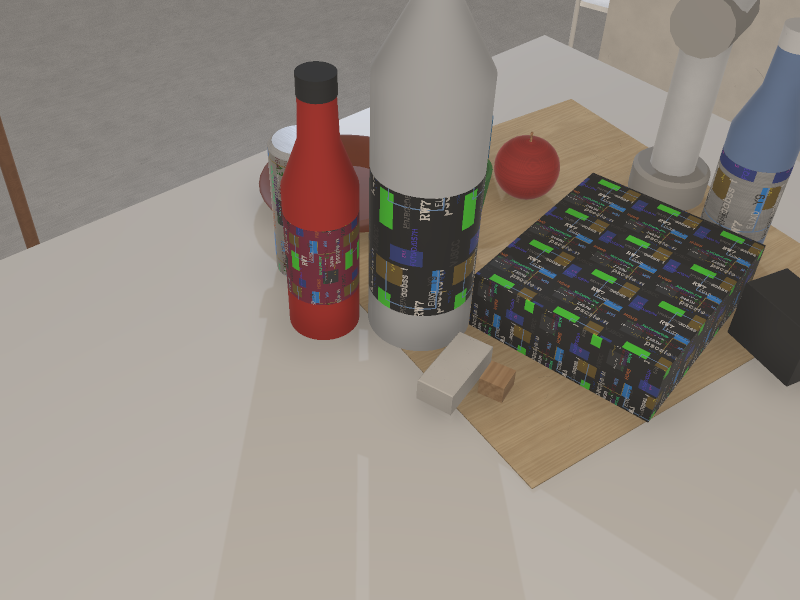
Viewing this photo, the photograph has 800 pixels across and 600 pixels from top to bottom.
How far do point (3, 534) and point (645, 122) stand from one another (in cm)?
78.9

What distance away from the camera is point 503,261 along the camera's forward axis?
2.383ft

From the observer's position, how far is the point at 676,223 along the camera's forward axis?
2.537 feet

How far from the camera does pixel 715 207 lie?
781mm

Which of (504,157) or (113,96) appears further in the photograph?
(113,96)

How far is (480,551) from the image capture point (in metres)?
0.591

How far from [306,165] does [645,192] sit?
401 millimetres

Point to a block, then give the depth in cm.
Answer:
(496,381), 68.2 cm

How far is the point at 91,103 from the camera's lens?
2487mm

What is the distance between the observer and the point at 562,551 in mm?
592

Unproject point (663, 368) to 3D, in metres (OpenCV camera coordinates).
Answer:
(0.193, 0.050, 0.640)

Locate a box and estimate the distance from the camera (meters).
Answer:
[454, 373], 0.679 meters

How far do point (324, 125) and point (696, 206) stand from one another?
45.3 cm

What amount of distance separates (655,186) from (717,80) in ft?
0.381

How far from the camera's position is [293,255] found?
2.246ft

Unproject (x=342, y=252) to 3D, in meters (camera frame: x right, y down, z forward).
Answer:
(-0.045, -0.037, 0.679)

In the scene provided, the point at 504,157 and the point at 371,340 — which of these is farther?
the point at 504,157

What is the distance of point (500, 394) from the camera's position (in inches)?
26.86

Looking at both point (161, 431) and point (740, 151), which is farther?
point (740, 151)
